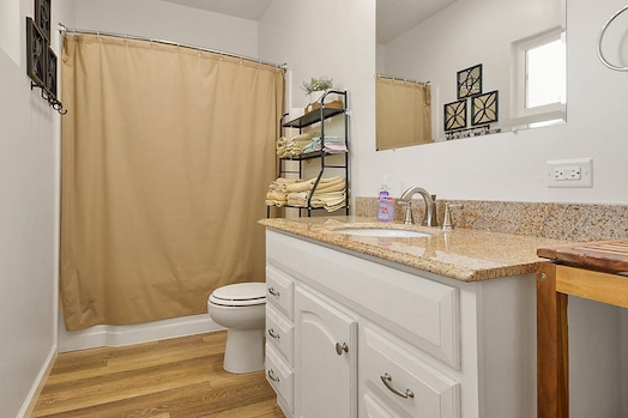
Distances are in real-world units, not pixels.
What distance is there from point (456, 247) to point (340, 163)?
123 centimetres

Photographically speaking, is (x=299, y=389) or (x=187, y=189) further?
(x=187, y=189)

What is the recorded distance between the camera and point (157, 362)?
2.13m

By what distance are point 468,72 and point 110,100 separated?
6.82 feet

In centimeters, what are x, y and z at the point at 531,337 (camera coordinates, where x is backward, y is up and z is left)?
(-72, -25, -42)

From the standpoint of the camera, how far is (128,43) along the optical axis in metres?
2.32

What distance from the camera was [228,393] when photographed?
70.5 inches

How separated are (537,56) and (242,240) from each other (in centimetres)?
209

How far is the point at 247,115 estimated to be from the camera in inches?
105

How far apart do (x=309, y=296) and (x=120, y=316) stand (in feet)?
5.45

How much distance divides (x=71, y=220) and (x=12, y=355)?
1.01 meters

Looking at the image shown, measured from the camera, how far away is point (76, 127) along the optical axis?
2.21 metres

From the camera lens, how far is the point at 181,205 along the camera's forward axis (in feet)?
8.11

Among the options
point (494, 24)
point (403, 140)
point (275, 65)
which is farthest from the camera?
point (275, 65)

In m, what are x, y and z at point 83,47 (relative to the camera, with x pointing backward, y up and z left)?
(-2.22, 0.99, 1.41)

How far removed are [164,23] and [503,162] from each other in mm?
2883

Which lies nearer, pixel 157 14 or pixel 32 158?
pixel 32 158

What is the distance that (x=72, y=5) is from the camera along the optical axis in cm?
254

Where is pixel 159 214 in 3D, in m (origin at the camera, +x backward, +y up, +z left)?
(-2.42, -0.04, 1.02)

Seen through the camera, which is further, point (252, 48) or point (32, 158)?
point (252, 48)

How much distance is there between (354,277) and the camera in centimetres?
101

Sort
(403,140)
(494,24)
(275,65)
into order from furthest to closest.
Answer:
(275,65) > (403,140) > (494,24)

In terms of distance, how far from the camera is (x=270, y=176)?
276 centimetres
